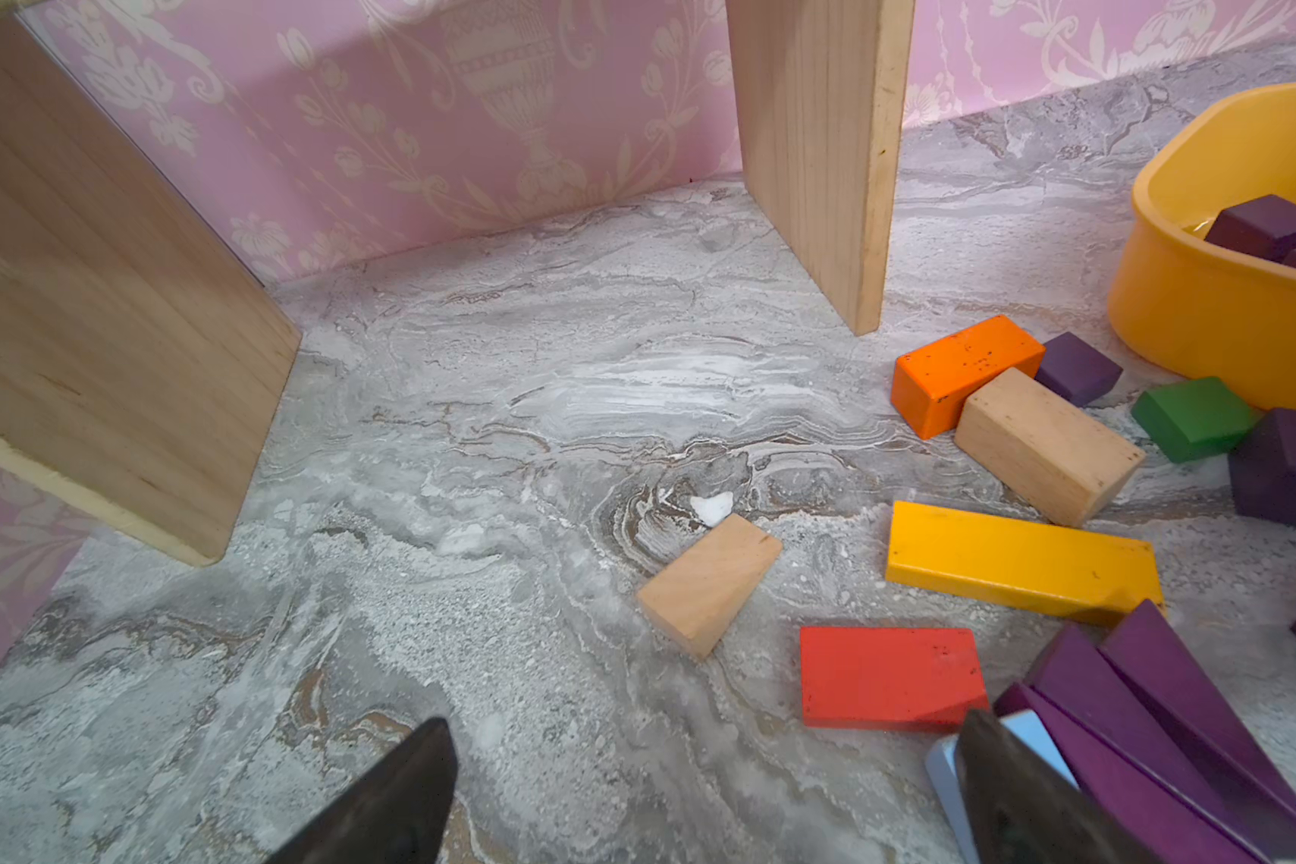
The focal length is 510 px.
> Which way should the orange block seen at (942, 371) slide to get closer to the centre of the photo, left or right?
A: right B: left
B
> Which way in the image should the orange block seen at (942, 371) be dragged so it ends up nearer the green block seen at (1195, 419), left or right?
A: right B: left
A
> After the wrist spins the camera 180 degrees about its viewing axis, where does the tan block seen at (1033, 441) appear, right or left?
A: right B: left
B
